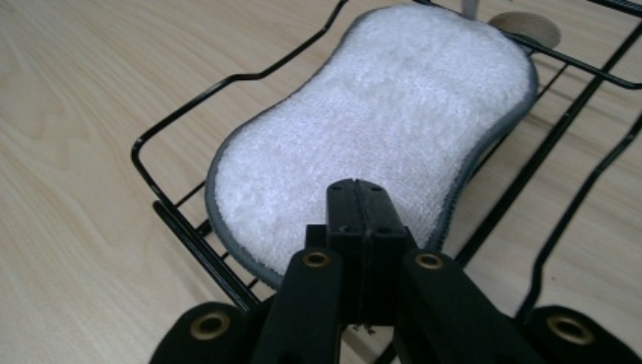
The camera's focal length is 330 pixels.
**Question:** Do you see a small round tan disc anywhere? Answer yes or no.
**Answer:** yes

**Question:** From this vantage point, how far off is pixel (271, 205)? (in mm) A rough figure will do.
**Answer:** 104 mm

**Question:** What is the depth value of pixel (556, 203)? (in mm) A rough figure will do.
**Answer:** 165 mm

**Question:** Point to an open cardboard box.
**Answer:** not in frame

